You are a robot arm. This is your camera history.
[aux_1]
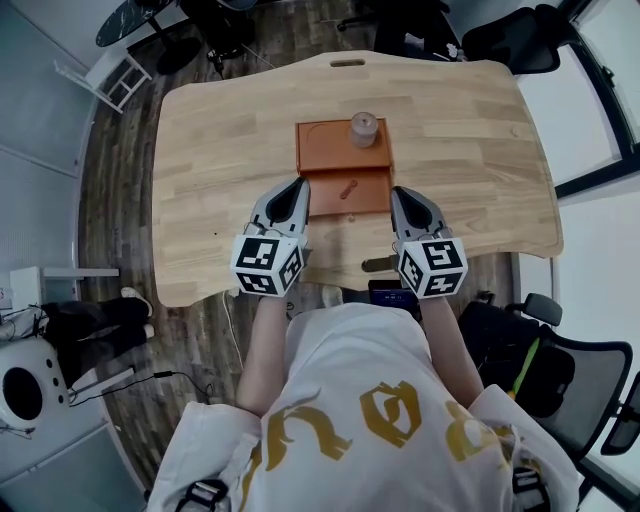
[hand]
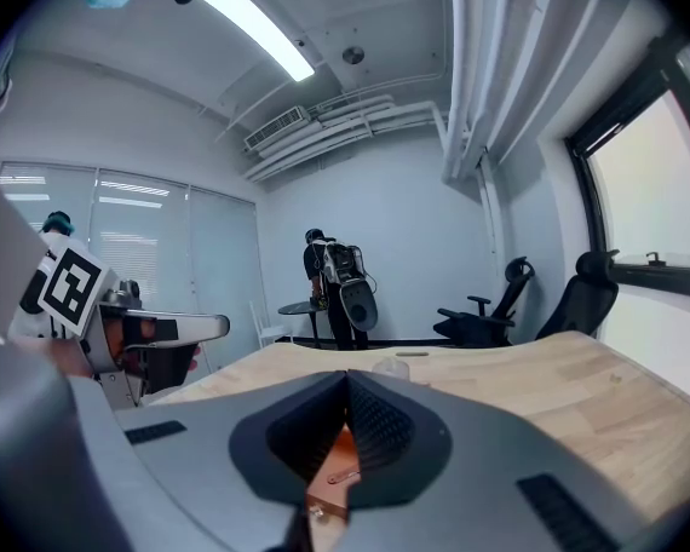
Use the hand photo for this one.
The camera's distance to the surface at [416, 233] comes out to 2.01 meters.
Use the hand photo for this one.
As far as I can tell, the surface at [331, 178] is 2.38 meters from the camera.
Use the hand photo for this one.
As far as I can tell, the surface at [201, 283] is 1.84 meters from the camera.
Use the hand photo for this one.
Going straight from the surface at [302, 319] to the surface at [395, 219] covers 1.86 meters.
